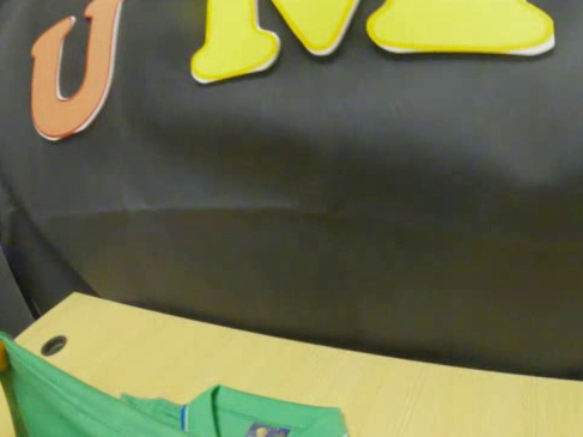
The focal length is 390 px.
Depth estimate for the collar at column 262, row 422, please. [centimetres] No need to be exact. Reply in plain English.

From the viewpoint of this photo, the collar at column 262, row 422 is 32 cm away.

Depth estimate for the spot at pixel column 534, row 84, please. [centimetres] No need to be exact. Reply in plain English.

From the viewpoint of this photo, the spot at pixel column 534, row 84 is 24 cm away.

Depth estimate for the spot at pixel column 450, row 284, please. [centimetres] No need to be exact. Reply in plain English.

From the viewpoint of this photo, the spot at pixel column 450, row 284 is 34 cm away.

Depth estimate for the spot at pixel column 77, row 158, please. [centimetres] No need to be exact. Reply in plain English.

From the viewpoint of this photo, the spot at pixel column 77, row 158 is 54 cm away.

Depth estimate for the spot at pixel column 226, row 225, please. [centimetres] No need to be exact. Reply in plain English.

From the viewpoint of this photo, the spot at pixel column 226, row 225 is 45 cm away.

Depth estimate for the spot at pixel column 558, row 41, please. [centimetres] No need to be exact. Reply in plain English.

From the viewpoint of this photo, the spot at pixel column 558, row 41 is 22 cm away.

